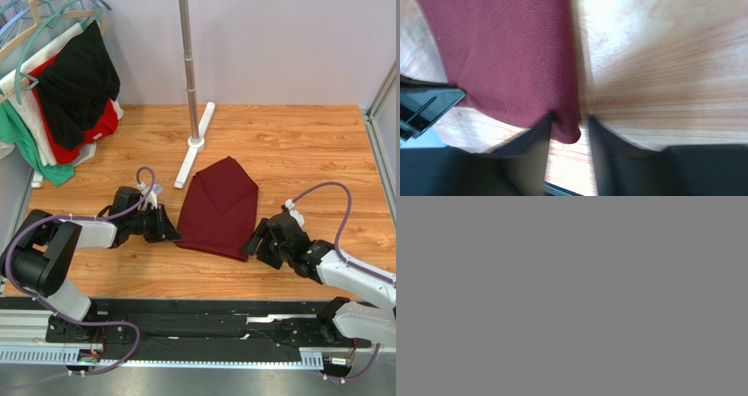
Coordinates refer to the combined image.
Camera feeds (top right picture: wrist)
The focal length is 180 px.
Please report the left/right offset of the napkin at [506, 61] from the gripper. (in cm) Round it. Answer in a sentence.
The side-to-side move that centers the gripper on the napkin at [506, 61] is 6 centimeters to the left.
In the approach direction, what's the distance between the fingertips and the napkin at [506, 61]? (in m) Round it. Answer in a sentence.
Only counting the approach direction, the napkin at [506, 61] is forward of the fingertip plane by 0.05 meters.
